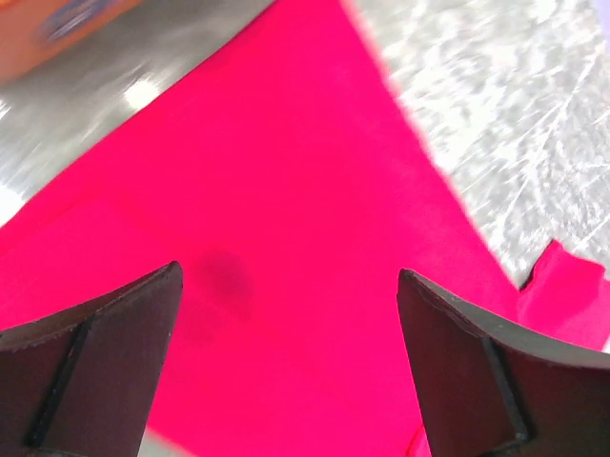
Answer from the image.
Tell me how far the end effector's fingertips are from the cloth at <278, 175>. 0.156 m in a straight line.
